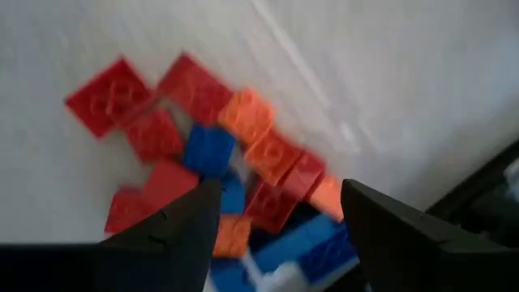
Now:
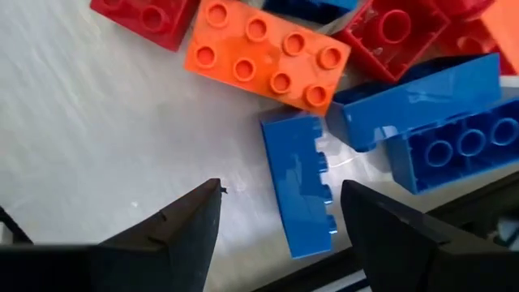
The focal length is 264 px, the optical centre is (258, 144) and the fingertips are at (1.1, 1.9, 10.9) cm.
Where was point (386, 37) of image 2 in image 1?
[267, 212]
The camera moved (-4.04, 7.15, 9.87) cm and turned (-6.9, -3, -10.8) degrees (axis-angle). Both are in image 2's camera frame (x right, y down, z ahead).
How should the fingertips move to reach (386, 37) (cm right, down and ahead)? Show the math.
Same point in image 1: (267, 212)
Lens distortion: small
Without the rotation = (267, 212) rotated by (6.9, 3, 10.8) degrees = (271, 181)
Parallax in y = 181 - 37 = 144 px
Pixels from centre = 181 - 144 = 37 px
Depth = (focal length * move down - pixels from centre * move ahead) / parallax = (264 * 7.15 - 37 * 9.87) / 144 = (1887.6 - 365.19) / 144 = 1522.41 / 144 = 10.6 cm
Right of the camera = (x - centre x) * depth / focal length = (386 - 258) * 10.6 / 264 = 5.1 cm
Down from the camera = (y - centre y) * depth / focal length = (37 - 144) * 10.6 / 264 = -4.3 cm
Offset = (right, down, depth) - fingertips = (5.1, -4.3, 10.6) - (1.1, 1.9, 10.9) = (4.0, -6.2, -0.3) cm
If I closed now, would that point be between the fingertips? no
